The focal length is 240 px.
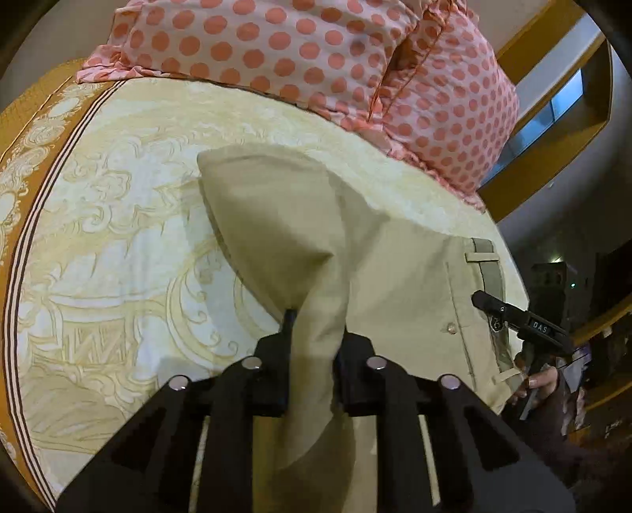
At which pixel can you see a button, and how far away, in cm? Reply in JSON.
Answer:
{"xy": [450, 326], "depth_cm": 18.3}

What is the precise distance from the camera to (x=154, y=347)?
0.09 meters

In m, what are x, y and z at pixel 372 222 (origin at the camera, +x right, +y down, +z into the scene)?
(0.049, -0.032, 0.202)

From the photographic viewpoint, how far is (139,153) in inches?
5.37

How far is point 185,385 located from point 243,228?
0.283 ft

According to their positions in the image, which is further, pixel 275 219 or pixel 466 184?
pixel 466 184

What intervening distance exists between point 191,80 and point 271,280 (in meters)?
0.29

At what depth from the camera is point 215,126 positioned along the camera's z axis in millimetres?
193

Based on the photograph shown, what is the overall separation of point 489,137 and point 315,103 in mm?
419

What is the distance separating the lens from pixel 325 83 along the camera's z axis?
28.1 cm

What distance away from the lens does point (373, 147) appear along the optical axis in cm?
35.0

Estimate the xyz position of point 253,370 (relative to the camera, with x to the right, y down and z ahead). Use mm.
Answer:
(-21, 37, 74)

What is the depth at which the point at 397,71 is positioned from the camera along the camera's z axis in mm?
366

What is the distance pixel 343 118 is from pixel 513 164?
179.2 cm

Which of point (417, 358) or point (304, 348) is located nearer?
point (304, 348)

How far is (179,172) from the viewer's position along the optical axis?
148 mm

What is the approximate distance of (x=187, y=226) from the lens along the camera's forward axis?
13.3cm

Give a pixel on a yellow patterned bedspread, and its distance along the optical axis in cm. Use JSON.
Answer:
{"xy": [119, 245], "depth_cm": 10.4}

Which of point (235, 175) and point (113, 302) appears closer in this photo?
point (113, 302)
